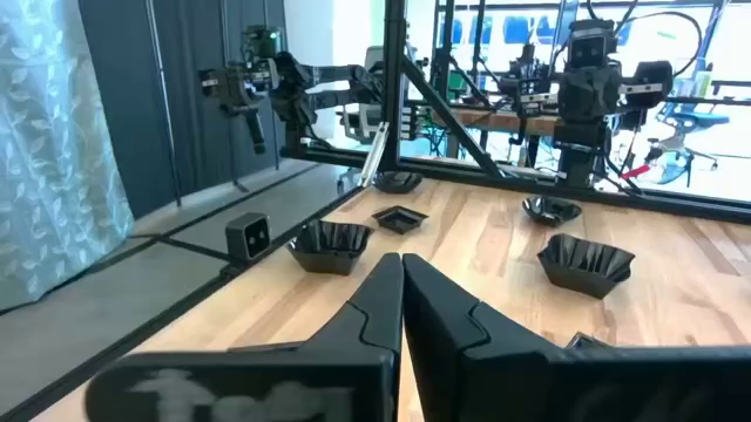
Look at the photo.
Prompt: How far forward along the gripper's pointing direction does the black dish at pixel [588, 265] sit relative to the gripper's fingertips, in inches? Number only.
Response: 11.3

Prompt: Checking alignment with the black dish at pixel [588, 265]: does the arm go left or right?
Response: right

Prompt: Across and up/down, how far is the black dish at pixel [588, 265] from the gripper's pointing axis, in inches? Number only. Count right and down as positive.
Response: (9.2, 6.1)

